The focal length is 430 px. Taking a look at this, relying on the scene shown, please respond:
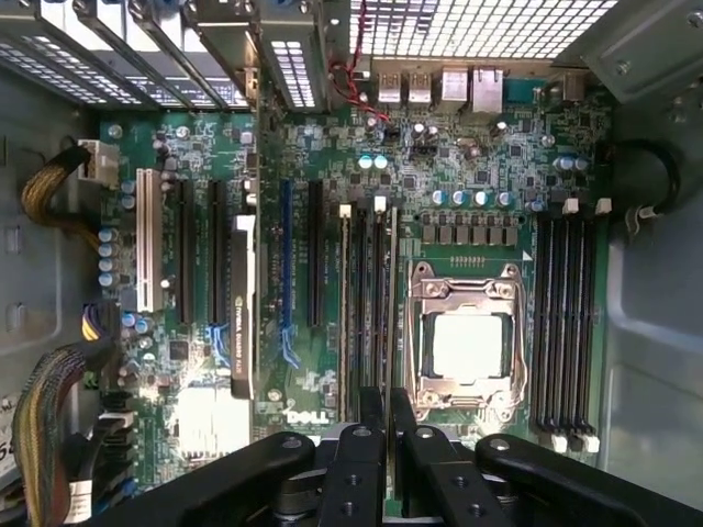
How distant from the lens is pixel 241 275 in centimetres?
20.4

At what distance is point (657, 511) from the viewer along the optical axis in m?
0.07

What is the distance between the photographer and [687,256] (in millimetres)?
217

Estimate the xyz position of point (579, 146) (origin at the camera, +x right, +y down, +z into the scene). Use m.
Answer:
(0.145, -0.078, 0.272)

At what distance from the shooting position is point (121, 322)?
272mm

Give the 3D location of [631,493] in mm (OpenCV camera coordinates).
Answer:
(53, 42, 80)

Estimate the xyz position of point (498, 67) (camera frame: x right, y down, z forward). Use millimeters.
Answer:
(82, -112, 238)

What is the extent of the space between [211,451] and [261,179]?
17.9cm

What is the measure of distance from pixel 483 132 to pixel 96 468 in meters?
0.30

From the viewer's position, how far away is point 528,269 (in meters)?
0.28

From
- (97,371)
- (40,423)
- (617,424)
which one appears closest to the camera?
(40,423)

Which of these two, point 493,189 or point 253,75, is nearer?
point 253,75

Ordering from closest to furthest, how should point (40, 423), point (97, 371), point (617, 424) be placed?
1. point (40, 423)
2. point (97, 371)
3. point (617, 424)

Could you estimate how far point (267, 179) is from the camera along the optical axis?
0.21m

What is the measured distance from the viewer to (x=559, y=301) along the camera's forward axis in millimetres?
275

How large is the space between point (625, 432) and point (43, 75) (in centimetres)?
37.5

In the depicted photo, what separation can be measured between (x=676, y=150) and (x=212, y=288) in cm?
26.8

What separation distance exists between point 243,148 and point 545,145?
190 millimetres

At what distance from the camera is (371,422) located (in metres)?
0.12

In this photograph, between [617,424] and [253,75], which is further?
[617,424]

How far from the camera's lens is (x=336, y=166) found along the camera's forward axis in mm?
270

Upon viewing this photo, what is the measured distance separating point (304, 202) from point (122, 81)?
11.6 cm

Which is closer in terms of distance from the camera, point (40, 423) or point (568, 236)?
point (40, 423)
